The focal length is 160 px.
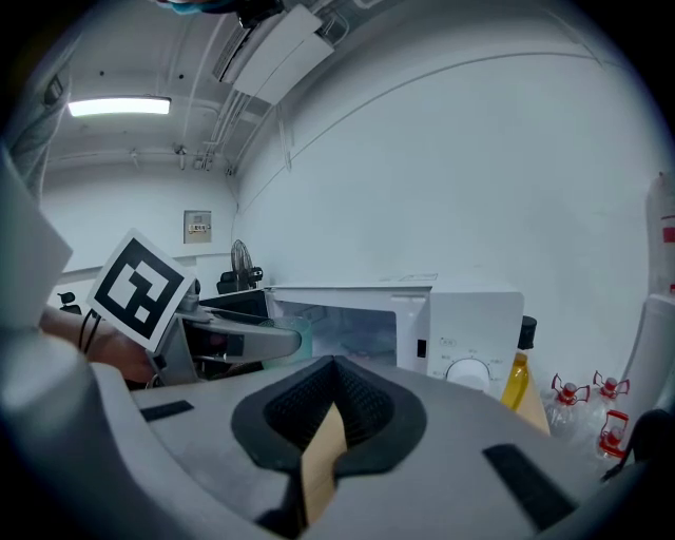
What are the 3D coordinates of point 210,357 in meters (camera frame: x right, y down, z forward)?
(-0.104, 0.068, 0.101)

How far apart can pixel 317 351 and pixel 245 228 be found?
2.286 metres

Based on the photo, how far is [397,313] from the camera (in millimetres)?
176

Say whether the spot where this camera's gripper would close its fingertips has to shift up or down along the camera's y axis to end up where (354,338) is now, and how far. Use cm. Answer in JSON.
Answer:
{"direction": "down", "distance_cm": 14.0}

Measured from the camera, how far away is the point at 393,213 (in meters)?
0.770

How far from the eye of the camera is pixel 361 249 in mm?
924

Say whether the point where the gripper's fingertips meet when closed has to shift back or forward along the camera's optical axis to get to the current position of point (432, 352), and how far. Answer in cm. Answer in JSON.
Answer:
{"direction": "forward", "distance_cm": 2.0}

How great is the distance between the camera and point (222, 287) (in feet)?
6.590

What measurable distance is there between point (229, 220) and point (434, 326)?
9.864 ft

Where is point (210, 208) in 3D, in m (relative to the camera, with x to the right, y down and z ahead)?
(-2.038, -1.063, 2.053)

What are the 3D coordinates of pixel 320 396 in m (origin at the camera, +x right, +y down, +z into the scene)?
(-0.011, 0.078, 0.087)

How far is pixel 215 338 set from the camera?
0.343ft

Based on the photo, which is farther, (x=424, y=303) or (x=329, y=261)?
(x=329, y=261)

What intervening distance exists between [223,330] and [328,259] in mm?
1007

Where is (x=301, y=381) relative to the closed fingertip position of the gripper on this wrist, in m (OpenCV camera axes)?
(-0.012, 0.005, -0.031)

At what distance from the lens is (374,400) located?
67mm

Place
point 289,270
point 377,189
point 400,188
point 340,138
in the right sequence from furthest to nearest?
point 289,270 > point 340,138 > point 377,189 > point 400,188

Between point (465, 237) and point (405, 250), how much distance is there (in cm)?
28.6

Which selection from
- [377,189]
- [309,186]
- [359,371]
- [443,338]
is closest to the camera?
[359,371]

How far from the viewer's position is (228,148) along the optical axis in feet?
5.797

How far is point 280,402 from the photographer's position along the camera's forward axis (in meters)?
0.060

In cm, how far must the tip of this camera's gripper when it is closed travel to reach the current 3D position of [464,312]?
11.3

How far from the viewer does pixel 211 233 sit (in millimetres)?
2080

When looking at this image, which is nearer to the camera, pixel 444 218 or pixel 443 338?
pixel 443 338

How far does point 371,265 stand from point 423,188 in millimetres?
484

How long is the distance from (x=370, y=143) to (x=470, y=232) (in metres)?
0.744

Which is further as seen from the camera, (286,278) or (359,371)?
(286,278)
